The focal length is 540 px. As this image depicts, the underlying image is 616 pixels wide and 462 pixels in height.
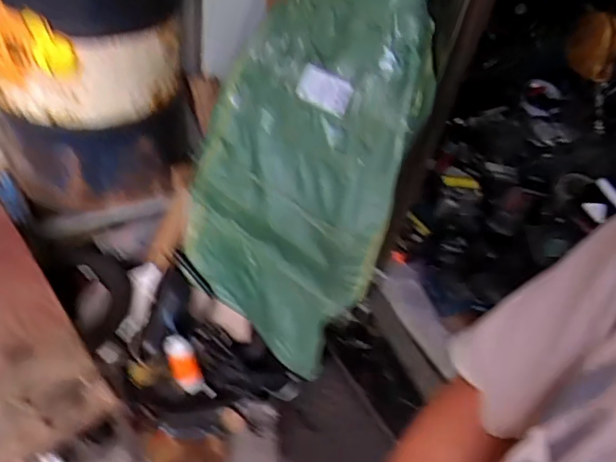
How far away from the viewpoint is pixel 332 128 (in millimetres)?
1232

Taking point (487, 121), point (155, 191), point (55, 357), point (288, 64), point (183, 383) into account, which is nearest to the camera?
point (55, 357)

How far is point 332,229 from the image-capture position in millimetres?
1311

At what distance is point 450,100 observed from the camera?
4.689 feet

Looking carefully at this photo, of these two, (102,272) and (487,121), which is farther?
(487,121)

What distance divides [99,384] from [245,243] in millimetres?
538

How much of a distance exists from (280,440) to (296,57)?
1.00 meters

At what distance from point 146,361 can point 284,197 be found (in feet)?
2.04

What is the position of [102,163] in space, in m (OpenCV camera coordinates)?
(-0.593, -0.196, 1.551)

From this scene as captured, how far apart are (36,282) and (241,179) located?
560 mm

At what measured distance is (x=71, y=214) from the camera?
163.9 centimetres

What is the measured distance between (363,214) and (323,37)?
1.344 ft

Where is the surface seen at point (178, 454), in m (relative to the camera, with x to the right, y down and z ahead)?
(-0.339, 0.584, 1.389)

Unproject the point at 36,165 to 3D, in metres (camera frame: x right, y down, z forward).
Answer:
(-0.783, -0.188, 1.553)

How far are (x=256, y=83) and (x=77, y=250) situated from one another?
77.2 cm

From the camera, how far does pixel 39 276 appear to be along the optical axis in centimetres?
131.7

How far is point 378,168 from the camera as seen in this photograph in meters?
1.21

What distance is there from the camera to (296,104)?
133.9 centimetres

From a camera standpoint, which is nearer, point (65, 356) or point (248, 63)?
point (65, 356)

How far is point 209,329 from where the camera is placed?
1575 mm

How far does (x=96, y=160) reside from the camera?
1.54 metres

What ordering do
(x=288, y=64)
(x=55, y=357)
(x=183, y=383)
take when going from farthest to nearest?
(x=183, y=383), (x=288, y=64), (x=55, y=357)
